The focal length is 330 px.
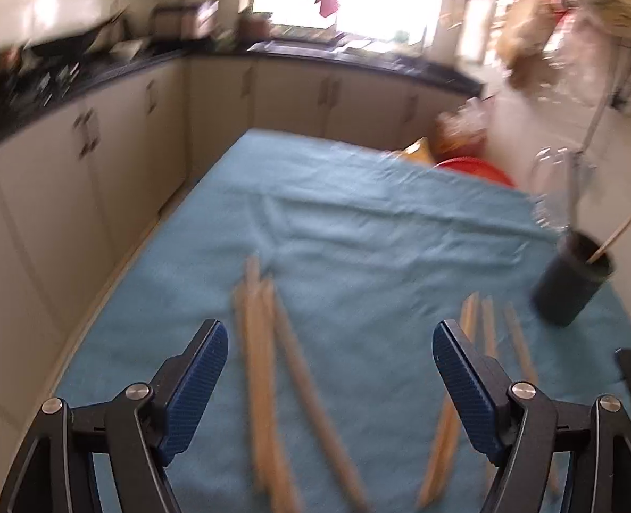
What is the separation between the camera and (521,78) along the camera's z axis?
852mm

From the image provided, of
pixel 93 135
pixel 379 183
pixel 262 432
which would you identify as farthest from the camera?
pixel 93 135

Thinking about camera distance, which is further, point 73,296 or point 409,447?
point 73,296

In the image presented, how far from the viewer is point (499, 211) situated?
519 millimetres

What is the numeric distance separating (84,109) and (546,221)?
4.129ft

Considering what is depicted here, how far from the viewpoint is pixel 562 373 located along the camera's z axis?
0.268 m

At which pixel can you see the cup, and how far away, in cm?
[571, 279], 27.9 cm

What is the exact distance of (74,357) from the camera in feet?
0.710

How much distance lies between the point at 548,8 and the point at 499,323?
37.01 inches

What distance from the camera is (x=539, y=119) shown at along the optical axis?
2.633 ft

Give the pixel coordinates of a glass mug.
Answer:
(555, 185)

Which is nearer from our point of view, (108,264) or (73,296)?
(73,296)

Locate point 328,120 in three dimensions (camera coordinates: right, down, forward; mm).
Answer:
(55, -643, 1453)

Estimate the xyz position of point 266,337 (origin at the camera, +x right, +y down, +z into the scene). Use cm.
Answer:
(-4.2, 7.0, 27.4)

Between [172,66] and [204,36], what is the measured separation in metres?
0.276

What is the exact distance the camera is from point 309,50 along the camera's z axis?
1.403 m

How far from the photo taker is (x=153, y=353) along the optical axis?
0.790 ft

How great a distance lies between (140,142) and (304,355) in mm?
1260

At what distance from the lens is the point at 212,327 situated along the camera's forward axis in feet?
0.349
